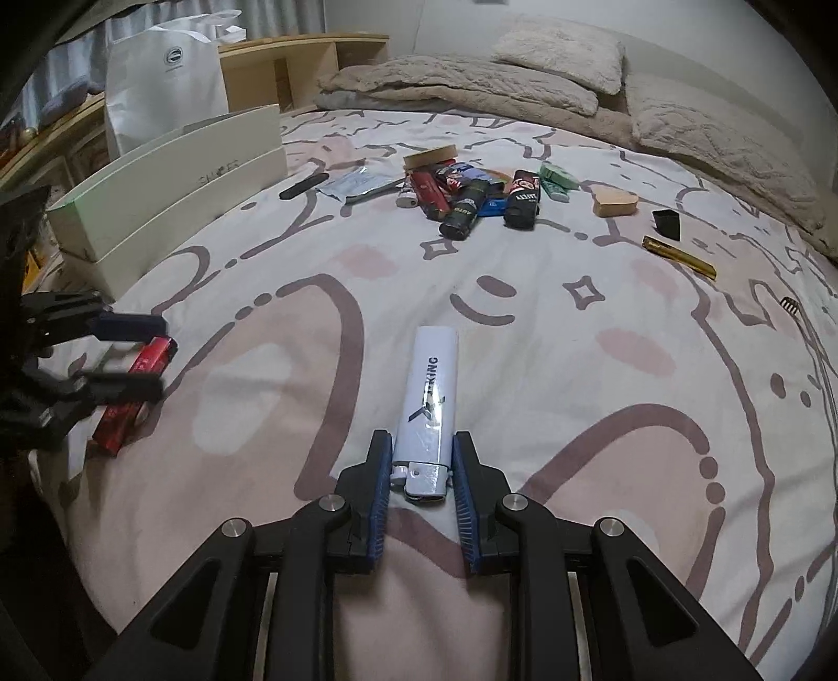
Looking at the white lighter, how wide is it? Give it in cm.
2 cm.

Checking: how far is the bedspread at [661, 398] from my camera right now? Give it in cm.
12 cm.

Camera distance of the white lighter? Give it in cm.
12 cm.

